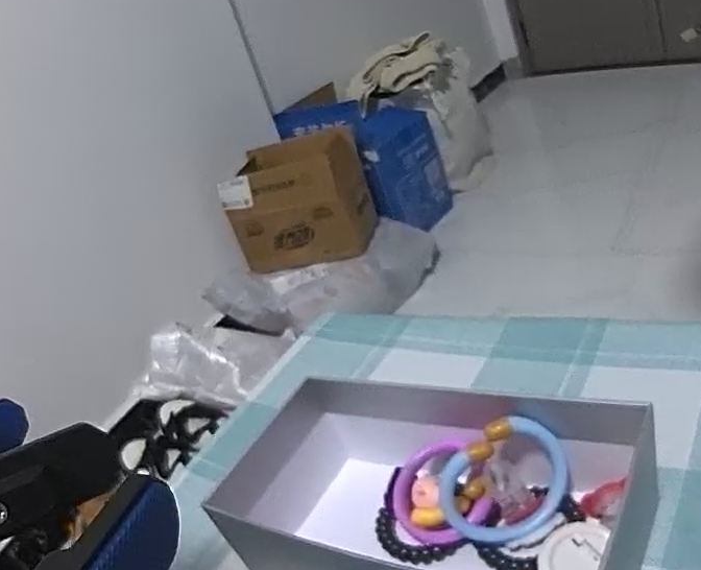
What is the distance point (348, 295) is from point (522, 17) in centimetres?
180.1

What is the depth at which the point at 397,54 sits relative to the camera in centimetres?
154.6

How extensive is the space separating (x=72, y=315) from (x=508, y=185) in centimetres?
113.6

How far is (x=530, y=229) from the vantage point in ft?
4.697

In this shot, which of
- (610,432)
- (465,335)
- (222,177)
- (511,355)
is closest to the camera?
(610,432)

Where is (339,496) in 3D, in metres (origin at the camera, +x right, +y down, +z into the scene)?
(-0.008, 0.116, 0.343)

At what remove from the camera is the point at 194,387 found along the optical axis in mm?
1198

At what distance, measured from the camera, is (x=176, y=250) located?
1.310 m

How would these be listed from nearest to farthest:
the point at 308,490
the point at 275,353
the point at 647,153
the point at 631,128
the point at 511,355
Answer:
the point at 308,490
the point at 511,355
the point at 275,353
the point at 647,153
the point at 631,128

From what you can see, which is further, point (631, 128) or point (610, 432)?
point (631, 128)

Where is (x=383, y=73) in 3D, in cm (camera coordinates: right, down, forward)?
(7.1, -51.8, 152.4)

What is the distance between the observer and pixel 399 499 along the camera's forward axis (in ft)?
0.987

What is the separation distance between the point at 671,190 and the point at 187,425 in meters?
1.173

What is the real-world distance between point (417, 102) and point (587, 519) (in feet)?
4.618

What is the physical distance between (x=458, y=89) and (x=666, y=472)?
1.510m

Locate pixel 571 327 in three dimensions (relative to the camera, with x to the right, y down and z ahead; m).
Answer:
(0.143, 0.028, 0.402)

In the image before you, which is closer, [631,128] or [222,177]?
[222,177]

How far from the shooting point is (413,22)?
2024mm

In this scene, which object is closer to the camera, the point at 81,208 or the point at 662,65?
the point at 81,208

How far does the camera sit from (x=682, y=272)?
109.1 centimetres

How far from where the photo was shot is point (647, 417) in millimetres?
231

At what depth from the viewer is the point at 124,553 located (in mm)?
87

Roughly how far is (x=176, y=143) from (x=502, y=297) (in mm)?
738
